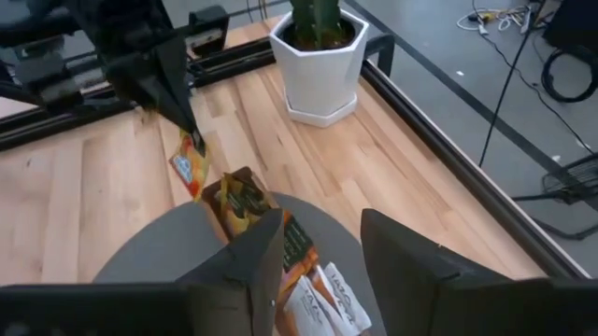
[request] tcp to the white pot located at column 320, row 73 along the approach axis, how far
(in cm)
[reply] 35cm more.
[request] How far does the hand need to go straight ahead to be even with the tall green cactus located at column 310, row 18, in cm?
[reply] Looks like 35cm.
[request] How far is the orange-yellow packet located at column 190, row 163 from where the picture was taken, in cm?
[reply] Close to 29cm.
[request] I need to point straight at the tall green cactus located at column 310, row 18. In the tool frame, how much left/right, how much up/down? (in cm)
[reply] Shift 1cm right and 10cm up.
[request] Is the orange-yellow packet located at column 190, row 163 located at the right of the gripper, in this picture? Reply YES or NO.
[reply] NO.
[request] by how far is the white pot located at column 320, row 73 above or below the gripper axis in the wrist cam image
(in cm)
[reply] Offset is 3cm up.
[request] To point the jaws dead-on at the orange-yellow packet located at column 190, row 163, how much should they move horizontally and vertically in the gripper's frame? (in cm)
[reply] Shift 11cm left and 4cm down.
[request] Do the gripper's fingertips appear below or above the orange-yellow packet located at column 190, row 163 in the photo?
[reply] The gripper's fingertips appear below the orange-yellow packet located at column 190, row 163 in the photo.
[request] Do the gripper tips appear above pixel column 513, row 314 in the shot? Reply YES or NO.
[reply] YES.
